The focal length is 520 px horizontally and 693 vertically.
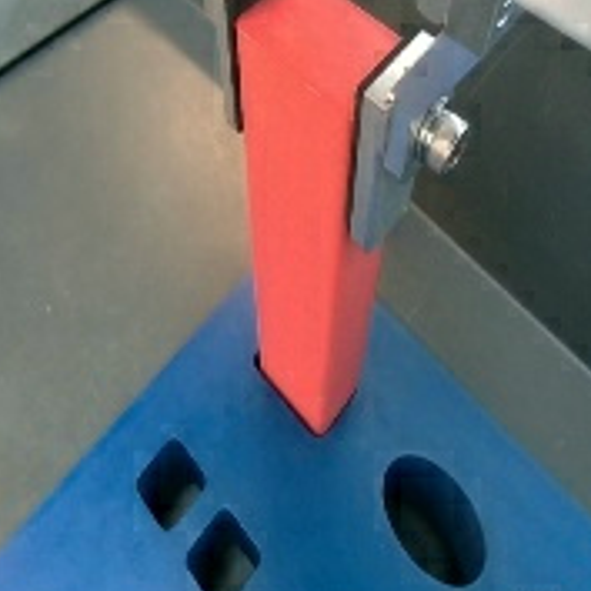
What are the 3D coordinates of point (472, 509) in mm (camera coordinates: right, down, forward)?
(73, 66, 219)

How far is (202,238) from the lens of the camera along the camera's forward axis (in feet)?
1.080

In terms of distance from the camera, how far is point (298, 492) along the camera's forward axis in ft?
0.719

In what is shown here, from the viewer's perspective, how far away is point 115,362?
0.294 m

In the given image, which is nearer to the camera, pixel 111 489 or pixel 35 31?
pixel 111 489

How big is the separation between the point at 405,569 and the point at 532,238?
164 millimetres

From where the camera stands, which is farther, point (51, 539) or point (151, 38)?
point (151, 38)

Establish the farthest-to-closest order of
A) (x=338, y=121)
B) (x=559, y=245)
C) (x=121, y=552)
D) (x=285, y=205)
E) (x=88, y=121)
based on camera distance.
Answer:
(x=88, y=121) → (x=559, y=245) → (x=121, y=552) → (x=285, y=205) → (x=338, y=121)

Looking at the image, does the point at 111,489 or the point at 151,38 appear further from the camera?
the point at 151,38

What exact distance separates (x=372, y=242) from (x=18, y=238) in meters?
0.276

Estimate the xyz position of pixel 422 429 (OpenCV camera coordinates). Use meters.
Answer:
(0.055, 0.044, 0.231)

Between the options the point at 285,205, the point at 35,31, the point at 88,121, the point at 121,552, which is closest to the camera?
the point at 285,205

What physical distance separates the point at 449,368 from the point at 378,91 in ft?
0.692

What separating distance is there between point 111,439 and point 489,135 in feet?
0.756

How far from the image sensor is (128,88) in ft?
1.256

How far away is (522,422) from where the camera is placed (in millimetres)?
286

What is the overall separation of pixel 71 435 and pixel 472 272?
0.797 feet

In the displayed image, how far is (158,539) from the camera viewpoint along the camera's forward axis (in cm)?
21.0

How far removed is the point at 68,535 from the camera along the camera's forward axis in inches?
8.26

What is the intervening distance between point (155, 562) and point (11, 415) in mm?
127

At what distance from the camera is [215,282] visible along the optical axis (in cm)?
31.7

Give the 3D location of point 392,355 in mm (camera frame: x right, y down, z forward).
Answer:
(45, 21, 245)

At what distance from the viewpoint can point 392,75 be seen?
0.358 ft
